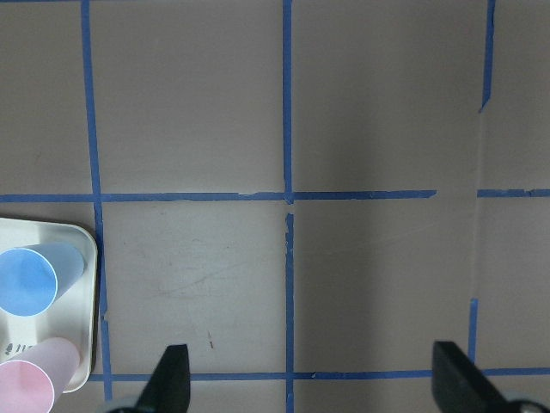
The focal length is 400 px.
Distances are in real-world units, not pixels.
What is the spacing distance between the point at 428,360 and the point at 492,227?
0.193 m

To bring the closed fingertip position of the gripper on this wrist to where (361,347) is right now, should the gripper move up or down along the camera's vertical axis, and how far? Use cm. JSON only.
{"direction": "down", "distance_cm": 12.8}

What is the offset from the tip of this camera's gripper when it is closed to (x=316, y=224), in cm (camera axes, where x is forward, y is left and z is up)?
(34.3, -3.6, 3.5)

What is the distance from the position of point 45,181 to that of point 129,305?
0.619 ft

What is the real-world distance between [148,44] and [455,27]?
370 mm

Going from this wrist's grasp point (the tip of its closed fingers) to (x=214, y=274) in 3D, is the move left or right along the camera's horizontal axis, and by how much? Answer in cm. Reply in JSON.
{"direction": "left", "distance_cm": 9.5}

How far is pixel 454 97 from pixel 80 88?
1.494ft

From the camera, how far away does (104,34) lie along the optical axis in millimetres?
473

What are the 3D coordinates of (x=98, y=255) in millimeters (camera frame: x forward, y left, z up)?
(506, 230, -64)

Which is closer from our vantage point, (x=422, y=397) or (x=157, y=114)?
(x=157, y=114)

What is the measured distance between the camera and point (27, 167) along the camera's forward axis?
491mm

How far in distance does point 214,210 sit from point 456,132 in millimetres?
317

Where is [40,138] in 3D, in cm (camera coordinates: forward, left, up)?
(48.7, 29.3, 8.2)

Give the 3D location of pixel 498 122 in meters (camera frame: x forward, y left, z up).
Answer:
(0.491, -0.273, 0.103)

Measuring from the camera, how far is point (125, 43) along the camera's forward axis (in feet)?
1.557

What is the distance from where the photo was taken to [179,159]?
0.492m

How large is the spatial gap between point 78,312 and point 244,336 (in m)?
0.215

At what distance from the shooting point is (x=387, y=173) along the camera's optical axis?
1.631ft

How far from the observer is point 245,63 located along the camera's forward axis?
47.9cm

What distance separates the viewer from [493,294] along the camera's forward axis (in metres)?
0.518

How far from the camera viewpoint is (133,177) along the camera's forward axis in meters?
0.494

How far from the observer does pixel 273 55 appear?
0.478 meters

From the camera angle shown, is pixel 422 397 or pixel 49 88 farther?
pixel 422 397

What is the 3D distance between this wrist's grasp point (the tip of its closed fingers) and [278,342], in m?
0.382

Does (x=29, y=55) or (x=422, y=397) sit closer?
(x=29, y=55)
